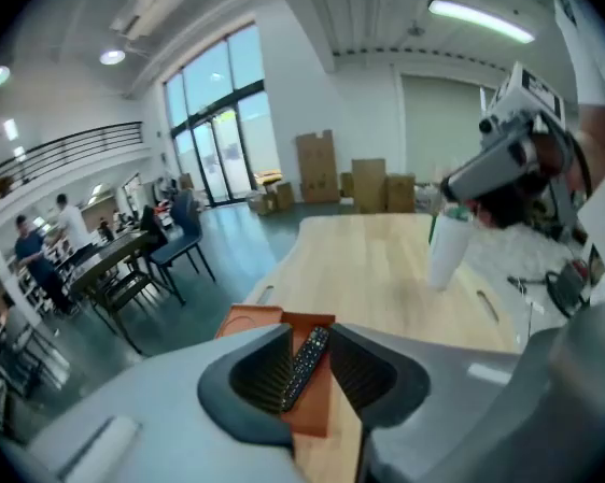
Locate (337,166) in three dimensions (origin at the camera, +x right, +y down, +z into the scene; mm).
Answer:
(634, -1389, 2803)

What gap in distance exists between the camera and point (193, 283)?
1378mm

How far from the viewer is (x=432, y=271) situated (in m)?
0.38

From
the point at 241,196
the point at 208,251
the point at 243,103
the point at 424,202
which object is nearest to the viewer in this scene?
the point at 208,251

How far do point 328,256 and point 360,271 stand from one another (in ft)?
0.49

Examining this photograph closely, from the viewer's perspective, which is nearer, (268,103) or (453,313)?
(453,313)

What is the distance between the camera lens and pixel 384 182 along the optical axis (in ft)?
8.50

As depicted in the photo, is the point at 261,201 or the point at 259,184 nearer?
the point at 261,201

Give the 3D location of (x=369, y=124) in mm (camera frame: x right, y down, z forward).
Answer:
(1117, -1996, 2291)

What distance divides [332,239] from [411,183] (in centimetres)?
232.3

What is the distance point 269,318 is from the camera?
343 mm

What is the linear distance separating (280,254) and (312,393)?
1429 millimetres

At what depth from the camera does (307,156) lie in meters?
2.64

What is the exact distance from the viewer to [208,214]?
12.747 feet

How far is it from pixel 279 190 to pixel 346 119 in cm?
170.6

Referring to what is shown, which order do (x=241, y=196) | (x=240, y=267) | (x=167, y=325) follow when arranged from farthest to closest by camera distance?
(x=241, y=196), (x=240, y=267), (x=167, y=325)

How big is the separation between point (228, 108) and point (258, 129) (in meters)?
0.92

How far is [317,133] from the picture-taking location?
243.8cm

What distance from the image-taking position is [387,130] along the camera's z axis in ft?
7.40

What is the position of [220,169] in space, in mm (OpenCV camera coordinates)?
(-2114, -1848, 3766)

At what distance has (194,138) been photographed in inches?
136.54

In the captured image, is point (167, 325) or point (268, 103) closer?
point (167, 325)

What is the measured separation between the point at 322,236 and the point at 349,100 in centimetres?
281.0
